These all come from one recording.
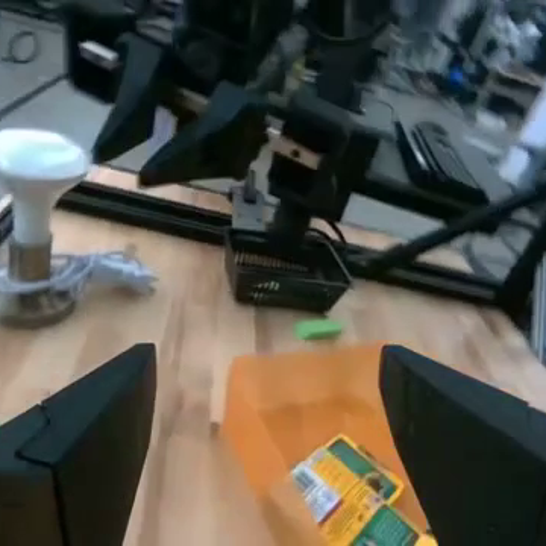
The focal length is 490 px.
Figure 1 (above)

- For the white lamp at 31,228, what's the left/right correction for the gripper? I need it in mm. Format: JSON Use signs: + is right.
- {"right_mm": -192}
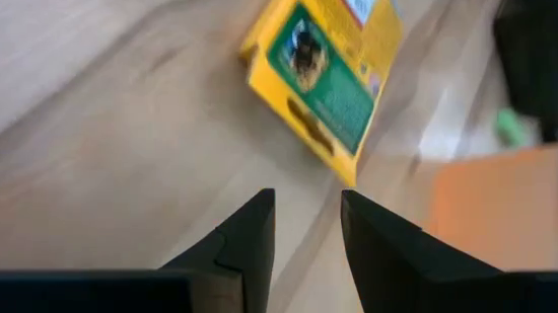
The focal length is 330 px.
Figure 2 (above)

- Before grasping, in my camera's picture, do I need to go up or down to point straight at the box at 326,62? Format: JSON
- {"answer": "up"}
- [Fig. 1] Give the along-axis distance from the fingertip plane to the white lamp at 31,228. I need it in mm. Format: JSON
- {"answer_mm": 348}
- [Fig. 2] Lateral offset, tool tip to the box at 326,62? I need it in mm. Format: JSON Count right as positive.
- {"right_mm": 10}
